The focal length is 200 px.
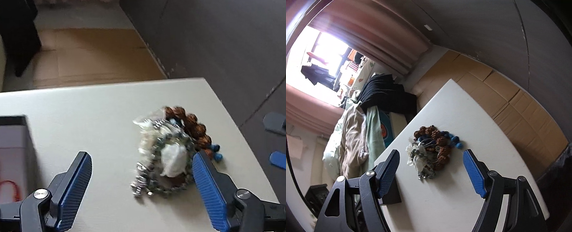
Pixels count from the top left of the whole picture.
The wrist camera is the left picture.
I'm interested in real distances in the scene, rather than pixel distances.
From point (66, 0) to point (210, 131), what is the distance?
1.43 meters

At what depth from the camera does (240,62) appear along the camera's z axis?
2.019ft

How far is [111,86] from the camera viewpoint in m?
0.28

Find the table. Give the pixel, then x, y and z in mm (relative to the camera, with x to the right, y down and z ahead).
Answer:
(91,112), at (-64, -5, 241)

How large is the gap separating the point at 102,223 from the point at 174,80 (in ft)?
0.79

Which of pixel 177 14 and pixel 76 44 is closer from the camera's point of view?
pixel 177 14

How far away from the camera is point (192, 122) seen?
23.8 centimetres

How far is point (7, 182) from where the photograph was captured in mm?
154

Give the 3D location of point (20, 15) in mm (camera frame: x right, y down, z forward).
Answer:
(-489, -391, 593)

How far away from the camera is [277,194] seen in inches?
20.60

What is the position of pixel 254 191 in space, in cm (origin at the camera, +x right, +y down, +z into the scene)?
(15.5, 10.7, 22.9)

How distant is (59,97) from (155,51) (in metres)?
0.95

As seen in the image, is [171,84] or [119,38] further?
[119,38]

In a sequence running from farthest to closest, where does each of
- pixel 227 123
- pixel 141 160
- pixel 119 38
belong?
pixel 119 38 > pixel 227 123 > pixel 141 160

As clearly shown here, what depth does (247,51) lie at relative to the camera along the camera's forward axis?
1.896 feet

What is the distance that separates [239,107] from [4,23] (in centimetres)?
91.4

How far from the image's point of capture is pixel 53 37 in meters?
0.99

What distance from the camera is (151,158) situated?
0.20m
